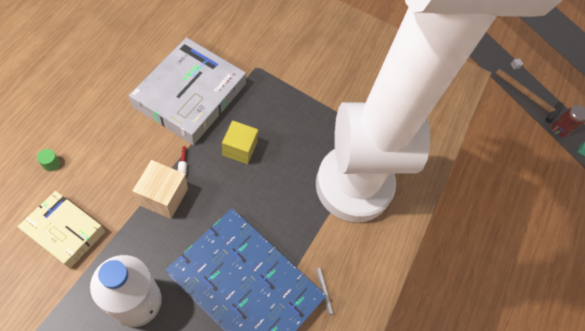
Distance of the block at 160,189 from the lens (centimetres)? Approximately 71.6 cm.
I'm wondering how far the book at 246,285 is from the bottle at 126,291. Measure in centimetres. Approximately 17.7 cm.
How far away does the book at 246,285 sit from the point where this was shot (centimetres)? Approximately 69.7 cm.
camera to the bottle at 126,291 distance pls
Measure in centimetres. Approximately 57.4 cm.
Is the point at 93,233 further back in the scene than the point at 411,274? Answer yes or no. No.
